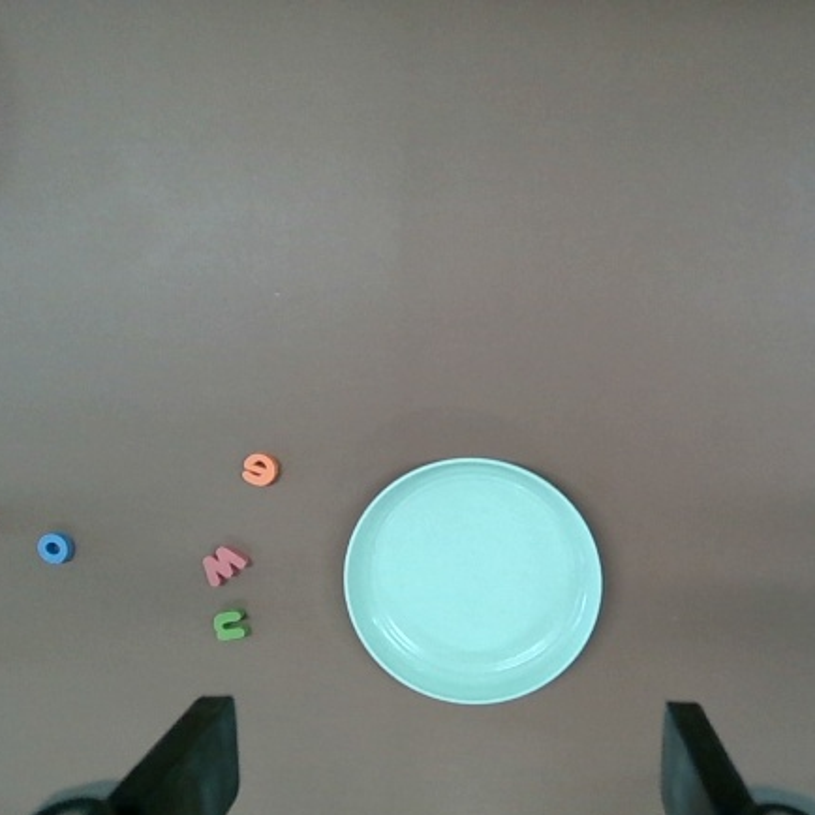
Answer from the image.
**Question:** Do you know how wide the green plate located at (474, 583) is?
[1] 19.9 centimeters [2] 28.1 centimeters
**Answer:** [1] 19.9 centimeters

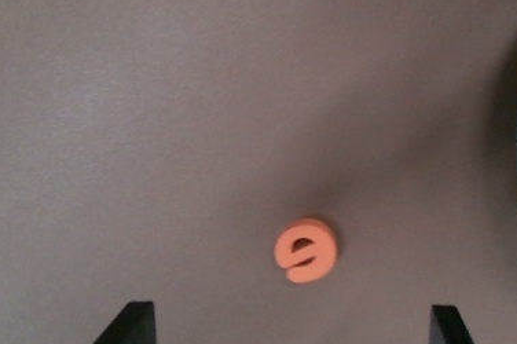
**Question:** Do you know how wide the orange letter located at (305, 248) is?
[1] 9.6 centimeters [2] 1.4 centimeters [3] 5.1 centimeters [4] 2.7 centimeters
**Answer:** [4] 2.7 centimeters

